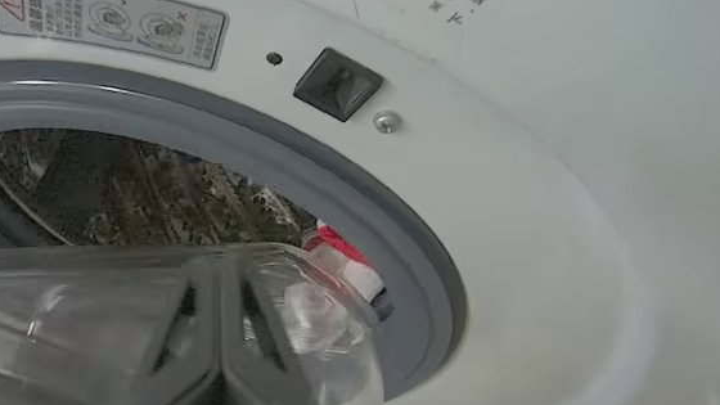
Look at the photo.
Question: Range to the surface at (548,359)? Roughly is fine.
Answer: about 325 mm

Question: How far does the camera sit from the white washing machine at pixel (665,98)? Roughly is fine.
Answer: about 181 mm

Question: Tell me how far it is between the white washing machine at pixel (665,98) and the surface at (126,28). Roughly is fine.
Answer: about 155 mm

